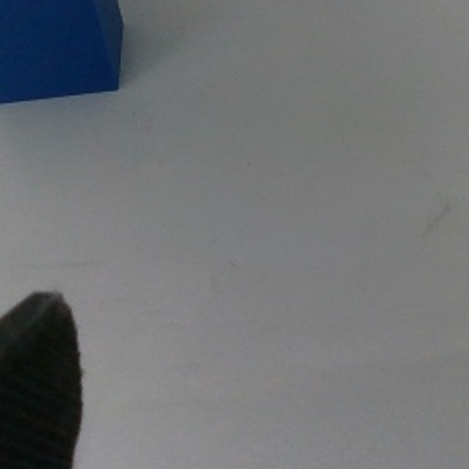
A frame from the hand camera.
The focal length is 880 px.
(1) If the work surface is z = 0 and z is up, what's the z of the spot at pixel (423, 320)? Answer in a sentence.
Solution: It's 0.00m up.
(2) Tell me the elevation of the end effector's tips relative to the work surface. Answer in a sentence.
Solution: The drop is 0.13m.
